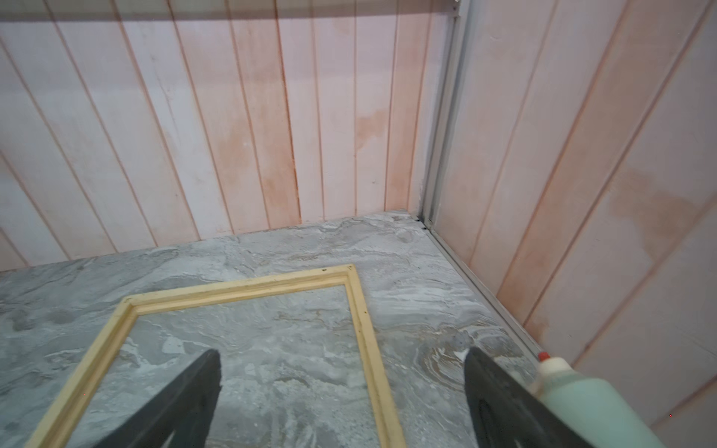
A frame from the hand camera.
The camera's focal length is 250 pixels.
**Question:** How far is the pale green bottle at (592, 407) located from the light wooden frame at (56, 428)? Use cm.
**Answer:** Approx. 45.6 cm.

